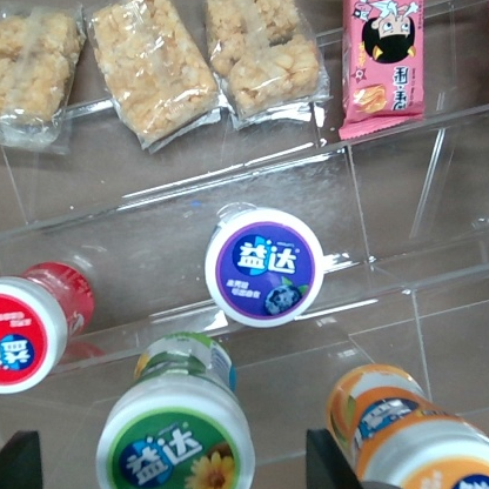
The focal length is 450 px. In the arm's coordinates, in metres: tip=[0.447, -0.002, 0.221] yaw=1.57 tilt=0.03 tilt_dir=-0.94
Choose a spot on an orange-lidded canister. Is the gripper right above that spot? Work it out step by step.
Orange-lidded canister: at (430, 448)
Where the gripper would land: (177, 434)
Gap right in the picture ≈ 0.087 m
Gap up in the picture ≈ -0.008 m
Picture right, in the arm's axes = (cos(yaw), sin(yaw)) = (cos(1.57), sin(1.57)) = (0.001, 1.000)
Picture up, in the arm's axes = (-sin(yaw), cos(yaw)) = (-1.000, 0.001)
Move = gap right · picture right + gap up · picture up = 0.087 · (0.001, 1.000) + (-0.008) · (-1.000, 0.001) = (0.008, 0.087) m
Target = tip + move = (0.447, -0.002) + (0.008, 0.087) = (0.455, 0.085) m
Distance to move = √(0.008² + 0.087²) = 0.087 m
Lined up (within 0.02 m)? 0.087 ≥ 0.02, so no
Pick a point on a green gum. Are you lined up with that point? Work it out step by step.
Green gum: at (176, 455)
Where the gripper would land: (177, 434)
Gap right in the picture ≈ -0.001 m
Gap up in the picture ≈ -0.007 m
Picture right, in the arm's axes = (cos(yaw), sin(yaw)) = (cos(1.57), sin(1.57)) = (0.001, 1.000)
Picture up, in the arm's axes = (-sin(yaw), cos(yaw)) = (-1.000, 0.001)
Move = gap right · picture right + gap up · picture up = -0.001 · (0.001, 1.000) + (-0.007) · (-1.000, 0.001) = (0.007, -0.001) m
Target = tip + move = (0.447, -0.002) + (0.007, -0.001) = (0.454, -0.003) m
Distance to move = √(0.007² + (-0.001)²) = 0.007 m
Lined up (within 0.02 m)? 0.007 < 0.02, so yes
